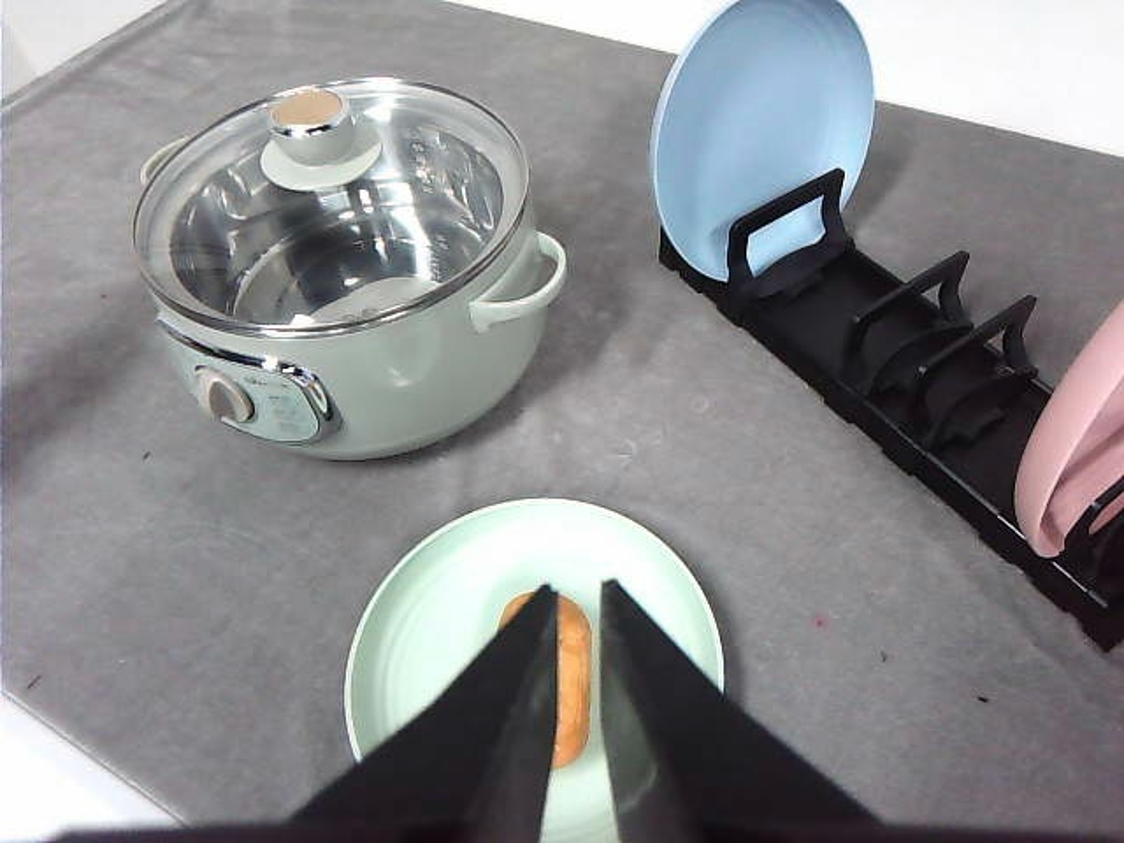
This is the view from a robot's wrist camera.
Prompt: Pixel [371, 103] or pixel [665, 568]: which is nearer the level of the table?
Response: pixel [665, 568]

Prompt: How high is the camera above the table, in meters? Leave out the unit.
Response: 0.439

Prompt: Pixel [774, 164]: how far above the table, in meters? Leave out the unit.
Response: 0.072

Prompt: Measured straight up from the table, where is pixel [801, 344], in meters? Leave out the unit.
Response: 0.021

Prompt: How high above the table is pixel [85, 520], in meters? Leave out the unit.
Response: 0.000

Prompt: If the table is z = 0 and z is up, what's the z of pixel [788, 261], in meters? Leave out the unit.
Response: 0.023

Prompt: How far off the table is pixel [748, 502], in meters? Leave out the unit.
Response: 0.000

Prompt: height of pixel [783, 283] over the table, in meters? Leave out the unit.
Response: 0.019

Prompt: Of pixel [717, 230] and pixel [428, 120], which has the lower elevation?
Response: pixel [717, 230]

